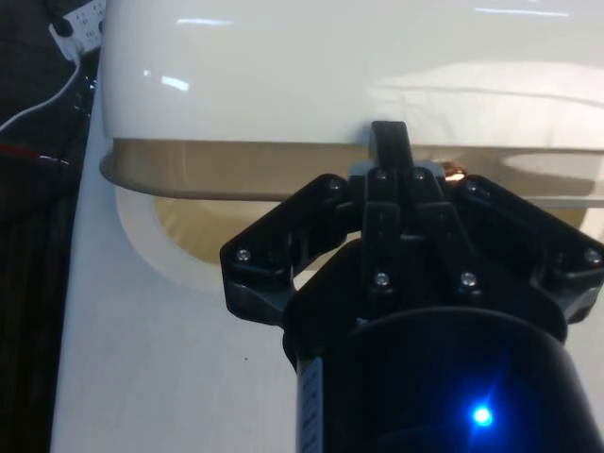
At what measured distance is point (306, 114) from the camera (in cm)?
25.8

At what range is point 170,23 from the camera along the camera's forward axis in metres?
0.25

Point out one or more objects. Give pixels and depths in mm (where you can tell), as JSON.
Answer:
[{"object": "copper handle", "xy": [455, 174]}, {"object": "lid", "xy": [360, 67], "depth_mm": 254}]

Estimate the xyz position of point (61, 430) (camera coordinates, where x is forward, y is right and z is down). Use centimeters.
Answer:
(59.6, -24.9, 20.0)

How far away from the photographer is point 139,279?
21.99 inches

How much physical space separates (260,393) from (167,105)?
398mm

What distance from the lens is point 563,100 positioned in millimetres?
261

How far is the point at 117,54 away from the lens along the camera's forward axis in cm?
25.9

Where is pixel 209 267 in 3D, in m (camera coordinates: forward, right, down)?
(0.402, -0.066, 0.022)

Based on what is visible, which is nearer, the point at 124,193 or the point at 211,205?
the point at 124,193

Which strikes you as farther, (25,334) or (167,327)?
(25,334)

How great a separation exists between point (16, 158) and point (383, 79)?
4.205ft

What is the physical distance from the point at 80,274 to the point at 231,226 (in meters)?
0.16

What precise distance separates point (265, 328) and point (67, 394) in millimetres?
213

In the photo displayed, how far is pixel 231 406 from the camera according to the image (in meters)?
0.59

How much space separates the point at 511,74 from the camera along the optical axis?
25.7cm

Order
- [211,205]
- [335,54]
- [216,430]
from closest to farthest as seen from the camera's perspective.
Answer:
1. [335,54]
2. [211,205]
3. [216,430]

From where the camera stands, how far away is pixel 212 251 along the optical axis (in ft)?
1.45
